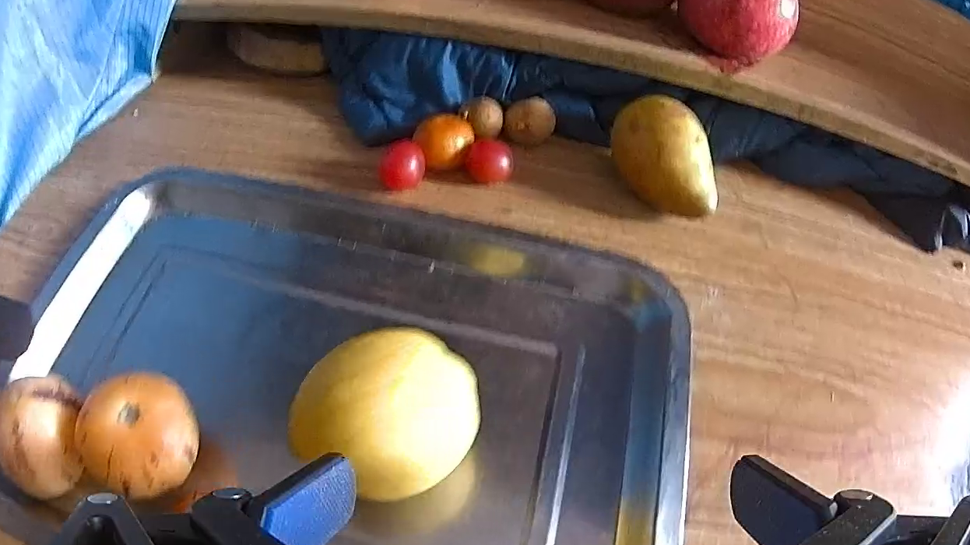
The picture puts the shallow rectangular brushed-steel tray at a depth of 10.4 inches.
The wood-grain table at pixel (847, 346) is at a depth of 10.7 inches.
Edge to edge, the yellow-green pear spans 2.0 inches.
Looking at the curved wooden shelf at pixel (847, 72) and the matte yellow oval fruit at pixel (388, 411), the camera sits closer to the matte yellow oval fruit.
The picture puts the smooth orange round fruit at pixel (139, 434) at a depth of 6.3 inches.
